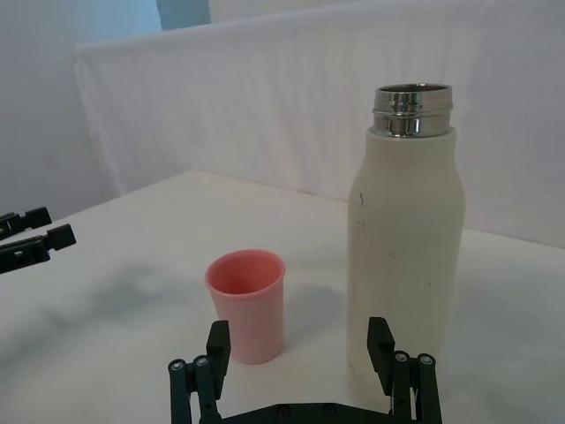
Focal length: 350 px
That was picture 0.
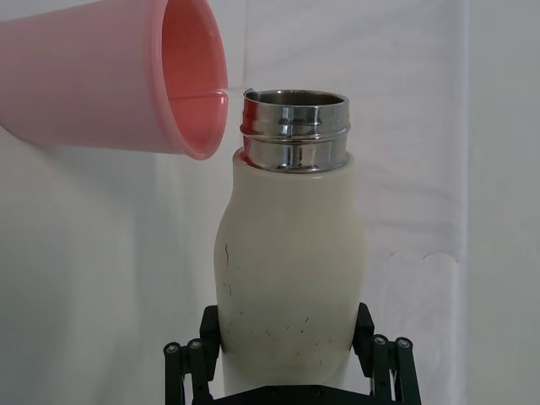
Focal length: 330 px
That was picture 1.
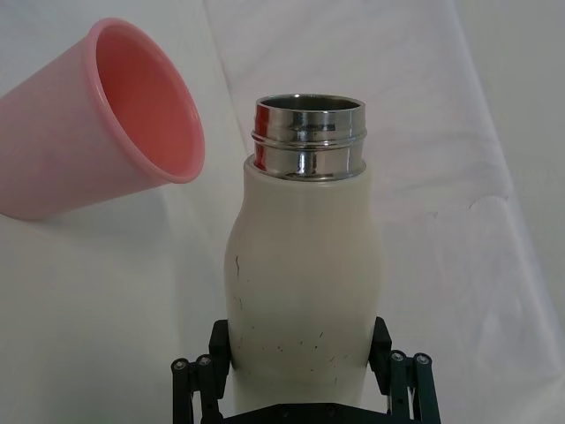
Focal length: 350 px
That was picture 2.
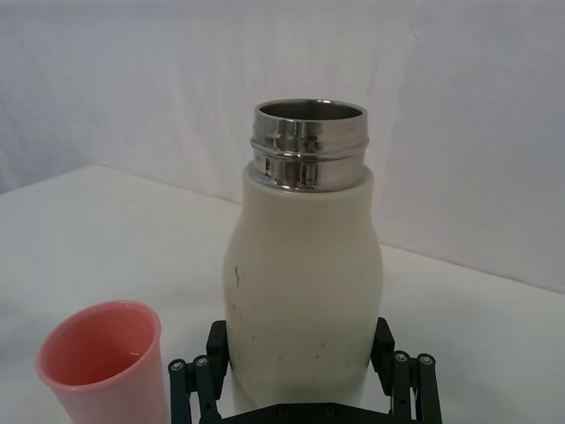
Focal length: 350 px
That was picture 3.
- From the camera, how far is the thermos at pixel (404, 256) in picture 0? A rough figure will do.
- 198 mm.
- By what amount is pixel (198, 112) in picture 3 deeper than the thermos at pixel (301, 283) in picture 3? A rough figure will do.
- My estimate is 390 mm.
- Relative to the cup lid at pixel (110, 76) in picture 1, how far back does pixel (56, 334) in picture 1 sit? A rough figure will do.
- Looks like 57 mm.
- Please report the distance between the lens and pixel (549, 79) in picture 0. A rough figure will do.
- Somewhere near 368 mm.
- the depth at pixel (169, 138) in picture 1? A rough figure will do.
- The camera is 118 mm from pixel (169, 138) in picture 1.
